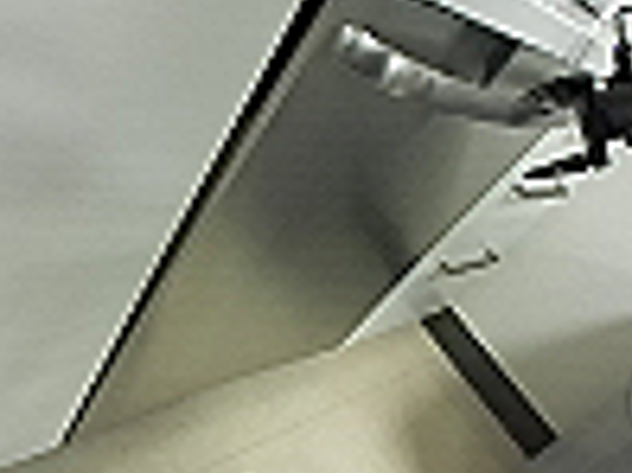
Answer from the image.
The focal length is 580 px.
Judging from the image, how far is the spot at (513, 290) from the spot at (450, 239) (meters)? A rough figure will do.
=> 0.5
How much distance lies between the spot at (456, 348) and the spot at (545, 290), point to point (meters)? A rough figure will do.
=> 0.3
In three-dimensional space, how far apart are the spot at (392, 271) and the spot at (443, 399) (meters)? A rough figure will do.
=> 0.6
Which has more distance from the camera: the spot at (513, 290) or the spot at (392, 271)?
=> spot at (513, 290)
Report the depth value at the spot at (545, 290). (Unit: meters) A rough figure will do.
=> 1.5
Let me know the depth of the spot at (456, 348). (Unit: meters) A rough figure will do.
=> 1.6
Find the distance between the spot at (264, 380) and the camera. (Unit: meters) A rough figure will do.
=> 1.3
